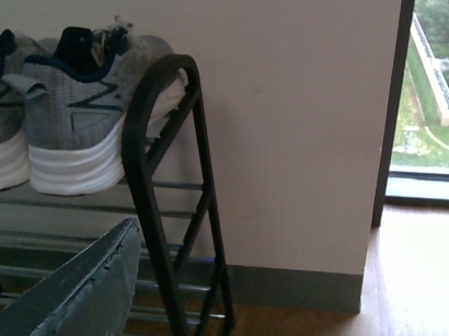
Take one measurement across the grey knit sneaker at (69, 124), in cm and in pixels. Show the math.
Physical span: about 16.1 cm
Edge pixels: (42, 192), (108, 30)
Apparent span = sqrt((108 - 42)^2 + (192 - 30)^2) = 175 px
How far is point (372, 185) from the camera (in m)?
0.64
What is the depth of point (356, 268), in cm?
74.4
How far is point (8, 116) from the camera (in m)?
0.38
